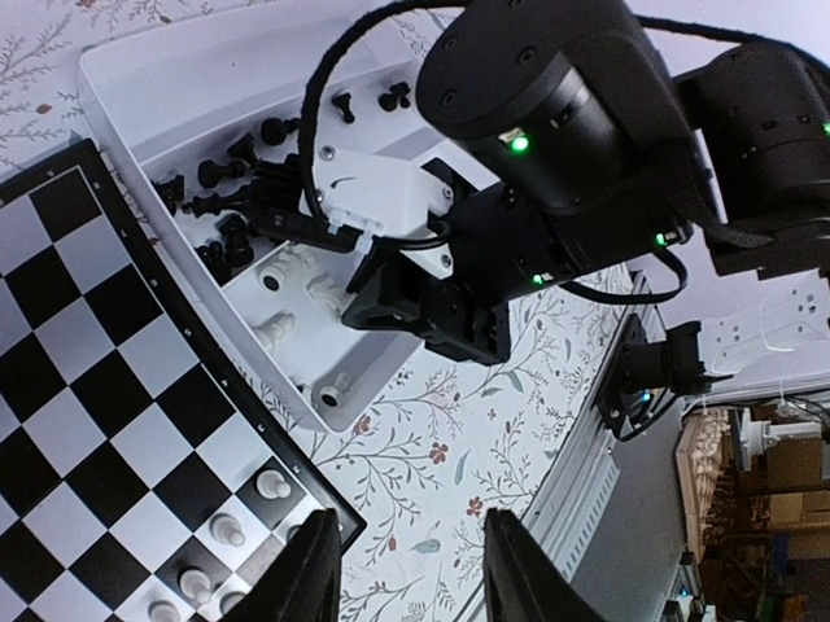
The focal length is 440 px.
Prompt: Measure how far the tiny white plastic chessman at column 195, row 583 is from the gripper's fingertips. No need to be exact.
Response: 16 cm

